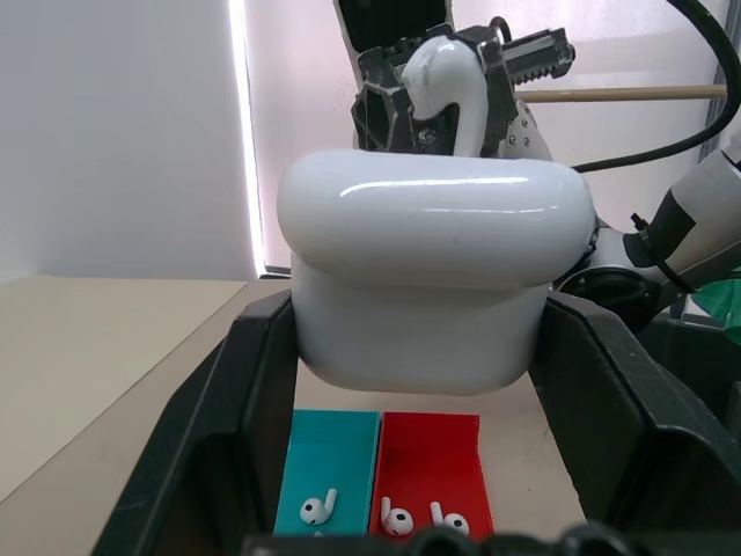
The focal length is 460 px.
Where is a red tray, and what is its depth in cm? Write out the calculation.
Pixel: (441, 480)
Edge pixels: (375, 473), (483, 477)
Size in the image = √((483 − 375)² + (477 − 473)²) = 108 px
Actual size ≈ 7.3 cm
Depth = focal length × actual size / size in the image = 460 × 7.3 / 108 = 31.1 cm
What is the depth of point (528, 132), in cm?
25.9
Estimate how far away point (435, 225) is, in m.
0.071
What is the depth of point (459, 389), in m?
0.090
